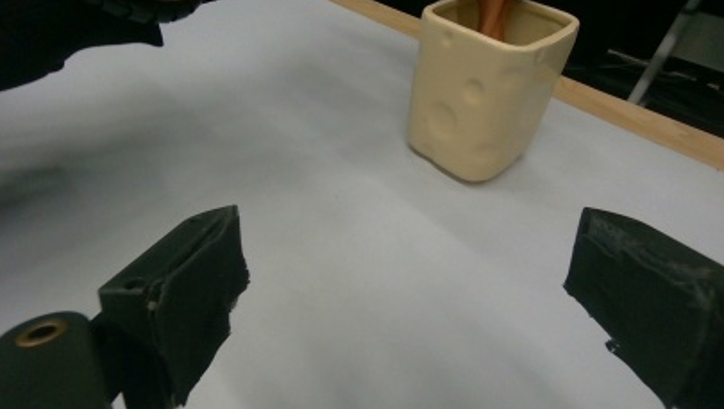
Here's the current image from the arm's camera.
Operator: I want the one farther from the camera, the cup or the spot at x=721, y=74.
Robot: the spot at x=721, y=74
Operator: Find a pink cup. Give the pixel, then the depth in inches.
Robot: not in this picture
